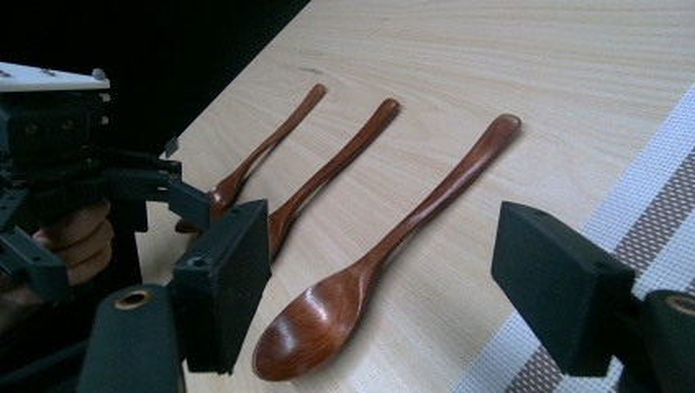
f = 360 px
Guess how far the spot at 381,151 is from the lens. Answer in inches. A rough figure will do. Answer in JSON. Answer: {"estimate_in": 10}
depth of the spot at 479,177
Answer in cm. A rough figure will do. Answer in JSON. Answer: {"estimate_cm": 19}
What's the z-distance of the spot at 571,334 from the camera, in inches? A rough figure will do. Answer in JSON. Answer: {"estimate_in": 3}
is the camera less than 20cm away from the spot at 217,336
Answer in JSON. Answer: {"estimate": true}
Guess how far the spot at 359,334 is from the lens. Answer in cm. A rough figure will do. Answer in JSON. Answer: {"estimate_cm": 17}
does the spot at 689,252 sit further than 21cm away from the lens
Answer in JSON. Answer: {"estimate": false}
